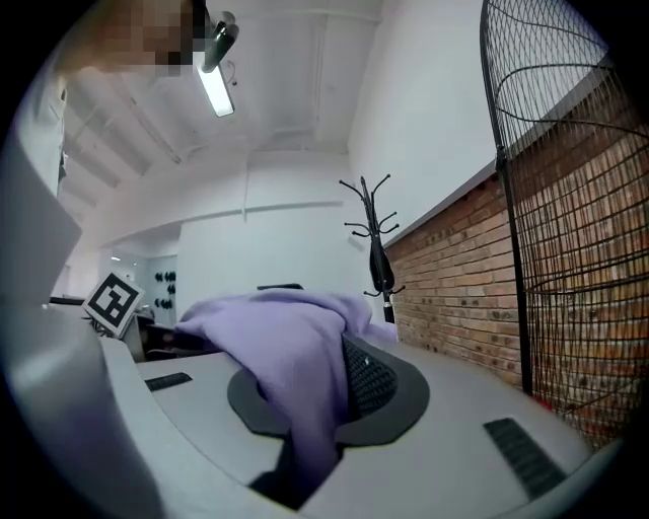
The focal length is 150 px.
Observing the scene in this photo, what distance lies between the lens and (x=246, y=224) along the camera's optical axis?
1704 mm

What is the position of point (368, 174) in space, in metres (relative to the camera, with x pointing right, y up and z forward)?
(0.417, 0.858, 1.435)

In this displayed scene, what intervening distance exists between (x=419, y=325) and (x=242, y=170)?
8.894 feet

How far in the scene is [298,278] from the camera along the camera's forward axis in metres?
1.630

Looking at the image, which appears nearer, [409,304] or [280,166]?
[409,304]

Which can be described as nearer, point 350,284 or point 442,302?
point 442,302

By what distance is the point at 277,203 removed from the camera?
1750mm

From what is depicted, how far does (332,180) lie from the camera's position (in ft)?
6.164

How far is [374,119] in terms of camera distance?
1.082 meters

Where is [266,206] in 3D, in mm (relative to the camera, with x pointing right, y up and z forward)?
(-750, 631, 1733)

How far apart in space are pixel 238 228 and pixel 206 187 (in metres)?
0.924

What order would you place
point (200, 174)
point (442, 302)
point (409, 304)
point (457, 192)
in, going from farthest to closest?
point (200, 174), point (409, 304), point (442, 302), point (457, 192)

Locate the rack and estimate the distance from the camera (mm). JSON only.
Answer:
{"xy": [377, 243], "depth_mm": 791}

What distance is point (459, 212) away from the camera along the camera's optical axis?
2.096 feet

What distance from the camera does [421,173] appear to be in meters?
0.723

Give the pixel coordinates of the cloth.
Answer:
[295,370]

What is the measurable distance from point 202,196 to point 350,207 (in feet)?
6.719

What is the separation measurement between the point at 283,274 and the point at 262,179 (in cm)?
128.1

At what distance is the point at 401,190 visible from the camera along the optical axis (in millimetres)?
950
